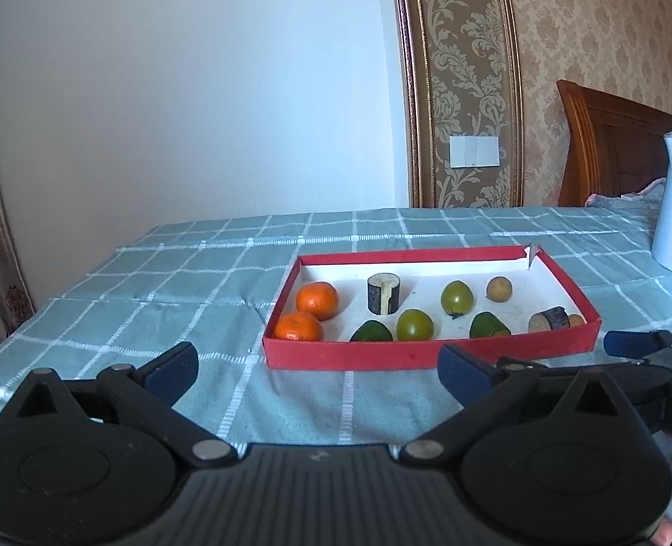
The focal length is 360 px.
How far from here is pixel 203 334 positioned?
0.362 m

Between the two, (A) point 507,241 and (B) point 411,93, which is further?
(B) point 411,93

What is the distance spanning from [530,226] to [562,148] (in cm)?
72.3

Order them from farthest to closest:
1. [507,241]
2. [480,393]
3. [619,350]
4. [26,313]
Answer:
[26,313] → [507,241] → [619,350] → [480,393]

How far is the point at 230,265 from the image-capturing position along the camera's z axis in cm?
53.3

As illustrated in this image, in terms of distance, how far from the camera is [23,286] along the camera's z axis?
2.739ft

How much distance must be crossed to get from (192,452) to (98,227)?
1056 millimetres

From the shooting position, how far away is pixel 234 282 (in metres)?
0.474

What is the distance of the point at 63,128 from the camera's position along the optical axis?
2.439 ft

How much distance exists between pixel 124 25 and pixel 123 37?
0.119ft

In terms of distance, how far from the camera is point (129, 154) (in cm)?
82.6

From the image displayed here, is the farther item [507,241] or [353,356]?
[507,241]

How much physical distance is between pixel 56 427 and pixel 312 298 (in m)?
0.311

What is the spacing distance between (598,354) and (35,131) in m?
1.288

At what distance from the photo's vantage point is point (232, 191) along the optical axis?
3.052ft

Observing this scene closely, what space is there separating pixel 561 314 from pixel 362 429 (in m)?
0.205

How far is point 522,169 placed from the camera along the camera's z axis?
99.3 cm

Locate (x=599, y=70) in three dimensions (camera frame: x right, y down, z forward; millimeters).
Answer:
(1059, -774, 983)

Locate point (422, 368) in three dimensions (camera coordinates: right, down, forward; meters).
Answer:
(0.073, 0.080, 0.293)

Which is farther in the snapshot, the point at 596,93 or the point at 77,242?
the point at 596,93

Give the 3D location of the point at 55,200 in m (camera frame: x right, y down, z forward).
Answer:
(-0.811, -0.203, 0.810)

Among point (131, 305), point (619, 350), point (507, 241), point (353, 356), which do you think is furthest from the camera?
point (507, 241)

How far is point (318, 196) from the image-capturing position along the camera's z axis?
0.982 meters
